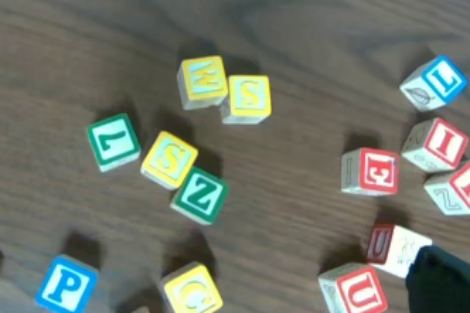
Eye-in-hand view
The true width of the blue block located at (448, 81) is 31 mm.
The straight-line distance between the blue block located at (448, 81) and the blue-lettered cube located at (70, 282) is 317 mm.
